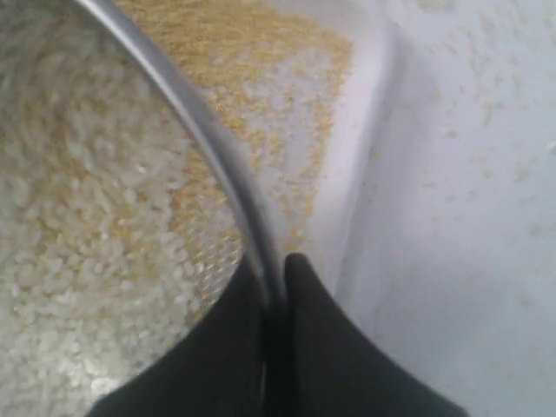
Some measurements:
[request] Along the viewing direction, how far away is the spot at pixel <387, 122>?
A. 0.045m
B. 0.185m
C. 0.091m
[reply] B
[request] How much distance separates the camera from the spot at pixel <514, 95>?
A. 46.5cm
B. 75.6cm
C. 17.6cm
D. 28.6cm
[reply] C
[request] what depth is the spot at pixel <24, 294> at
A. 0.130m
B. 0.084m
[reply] A
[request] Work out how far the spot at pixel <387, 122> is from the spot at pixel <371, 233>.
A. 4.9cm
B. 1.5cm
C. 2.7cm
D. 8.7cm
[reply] A
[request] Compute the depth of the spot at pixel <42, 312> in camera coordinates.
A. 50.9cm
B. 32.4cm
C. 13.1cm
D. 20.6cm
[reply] C
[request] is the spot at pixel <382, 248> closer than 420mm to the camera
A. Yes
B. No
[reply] A
